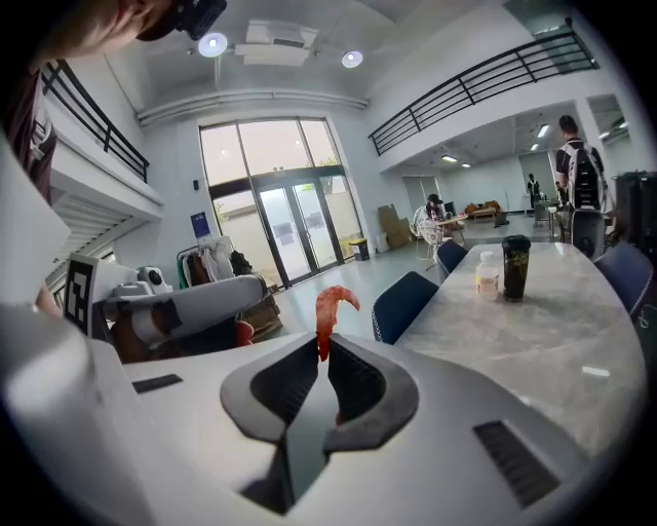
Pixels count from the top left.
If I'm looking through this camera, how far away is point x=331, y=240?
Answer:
4004 mm
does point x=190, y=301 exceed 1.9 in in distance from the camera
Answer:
yes
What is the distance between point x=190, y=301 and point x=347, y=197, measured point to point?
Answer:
4445 mm
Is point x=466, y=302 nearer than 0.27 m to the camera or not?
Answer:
no
